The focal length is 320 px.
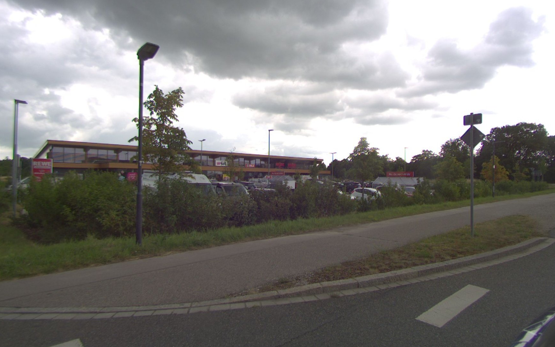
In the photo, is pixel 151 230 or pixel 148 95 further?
pixel 148 95

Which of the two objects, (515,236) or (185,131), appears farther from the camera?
(185,131)

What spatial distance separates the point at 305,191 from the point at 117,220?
742 centimetres

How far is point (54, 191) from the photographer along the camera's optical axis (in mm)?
10601

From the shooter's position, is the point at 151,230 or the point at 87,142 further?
the point at 87,142

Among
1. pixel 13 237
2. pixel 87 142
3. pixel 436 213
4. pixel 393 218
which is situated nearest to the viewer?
pixel 13 237

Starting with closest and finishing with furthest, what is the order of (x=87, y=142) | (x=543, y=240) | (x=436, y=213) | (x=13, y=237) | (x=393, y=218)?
1. (x=543, y=240)
2. (x=13, y=237)
3. (x=393, y=218)
4. (x=436, y=213)
5. (x=87, y=142)

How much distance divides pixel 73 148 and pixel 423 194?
6360cm

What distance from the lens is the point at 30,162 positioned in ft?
91.4

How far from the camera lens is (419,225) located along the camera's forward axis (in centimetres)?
1012

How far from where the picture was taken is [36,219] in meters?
10.2

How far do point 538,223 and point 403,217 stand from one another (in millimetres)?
4050

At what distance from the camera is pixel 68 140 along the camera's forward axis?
59359mm

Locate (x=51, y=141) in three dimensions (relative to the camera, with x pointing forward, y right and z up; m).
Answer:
(57.63, -40.87, 5.65)

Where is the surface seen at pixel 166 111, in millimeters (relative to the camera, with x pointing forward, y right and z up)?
(11492, -4005, 2149)

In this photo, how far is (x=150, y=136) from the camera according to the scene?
1154 centimetres

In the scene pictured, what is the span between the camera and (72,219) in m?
9.85

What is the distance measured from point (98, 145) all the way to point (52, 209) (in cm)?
6071

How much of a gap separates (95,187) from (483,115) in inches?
449

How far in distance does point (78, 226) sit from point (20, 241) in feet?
5.06

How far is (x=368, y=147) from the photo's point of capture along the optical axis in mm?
20531

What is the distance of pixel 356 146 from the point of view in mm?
21195

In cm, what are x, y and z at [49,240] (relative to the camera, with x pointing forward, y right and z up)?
(942, -673, -190)
